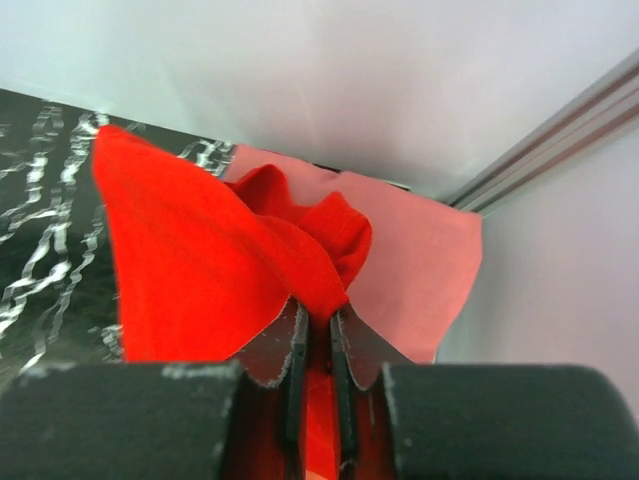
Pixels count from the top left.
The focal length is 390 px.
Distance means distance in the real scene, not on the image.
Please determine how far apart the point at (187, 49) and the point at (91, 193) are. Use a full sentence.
The distance separating the point at (187, 49) and the point at (91, 193) is roughly 20.3 centimeters.

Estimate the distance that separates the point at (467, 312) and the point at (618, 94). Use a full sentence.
The distance of the point at (467, 312) from the point at (618, 94) is about 24.7 centimeters.

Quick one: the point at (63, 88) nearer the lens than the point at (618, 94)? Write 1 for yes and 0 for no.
0

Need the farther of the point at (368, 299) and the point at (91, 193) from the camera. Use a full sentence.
In terms of distance to the camera, between the point at (368, 299) and the point at (91, 193) the larger belongs to the point at (91, 193).

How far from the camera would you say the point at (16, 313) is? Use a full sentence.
Relative to the camera, the point at (16, 313) sits at a depth of 38.2 centimeters.

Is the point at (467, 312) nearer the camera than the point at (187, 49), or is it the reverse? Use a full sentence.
In this photo, of the point at (467, 312) and the point at (187, 49), the one closer to the camera is the point at (187, 49).

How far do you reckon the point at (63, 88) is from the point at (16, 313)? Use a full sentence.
The point at (16, 313) lies at a distance from the point at (63, 88) of about 23.9 centimeters.

